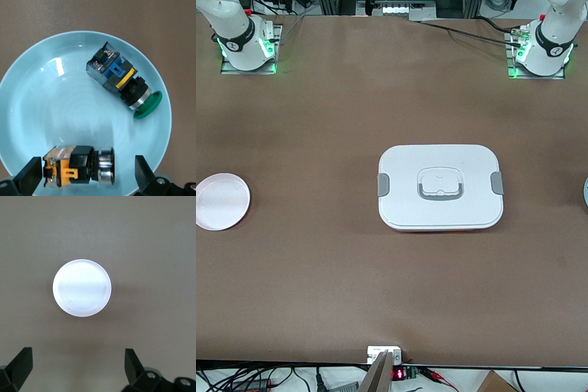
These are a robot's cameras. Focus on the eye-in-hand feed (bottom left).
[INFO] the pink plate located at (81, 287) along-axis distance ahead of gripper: 353 mm
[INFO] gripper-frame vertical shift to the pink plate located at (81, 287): 40 mm up
